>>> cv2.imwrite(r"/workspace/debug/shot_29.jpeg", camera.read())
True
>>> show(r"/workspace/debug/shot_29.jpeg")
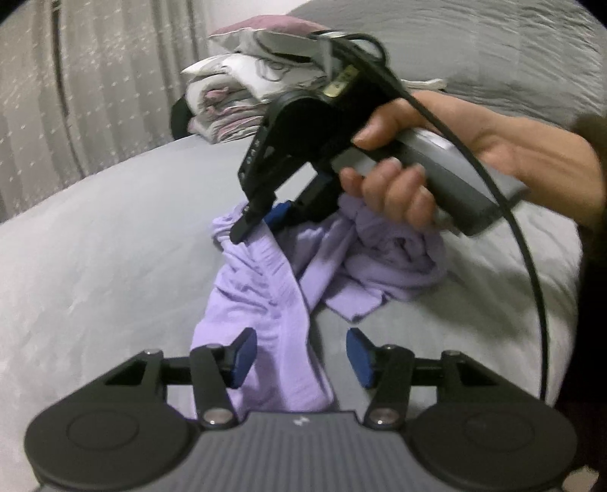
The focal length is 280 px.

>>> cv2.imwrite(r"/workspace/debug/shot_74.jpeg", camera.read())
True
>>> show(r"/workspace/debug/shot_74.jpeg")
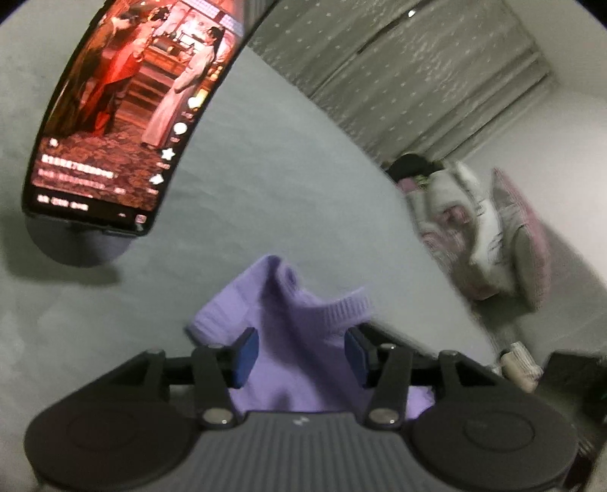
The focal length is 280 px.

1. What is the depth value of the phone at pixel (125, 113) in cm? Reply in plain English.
Looking through the camera, the phone at pixel (125, 113) is about 9.3 cm away.
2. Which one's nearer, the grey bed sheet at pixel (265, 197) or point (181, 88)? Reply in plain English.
Out of the grey bed sheet at pixel (265, 197) and point (181, 88), closest to the camera is point (181, 88).
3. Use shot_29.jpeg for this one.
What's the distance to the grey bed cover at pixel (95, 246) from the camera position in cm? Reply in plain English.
The depth of the grey bed cover at pixel (95, 246) is 36.3 cm.
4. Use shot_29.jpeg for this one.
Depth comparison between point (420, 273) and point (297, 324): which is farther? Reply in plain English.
Comparing point (420, 273) with point (297, 324), the object at greater depth is point (420, 273).
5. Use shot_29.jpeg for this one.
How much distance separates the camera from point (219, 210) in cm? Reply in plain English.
The range from the camera to point (219, 210) is 39.3 cm.
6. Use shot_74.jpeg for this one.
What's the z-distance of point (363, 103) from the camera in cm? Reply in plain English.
Along the camera's viewing axis, point (363, 103) is 199.4 cm out.
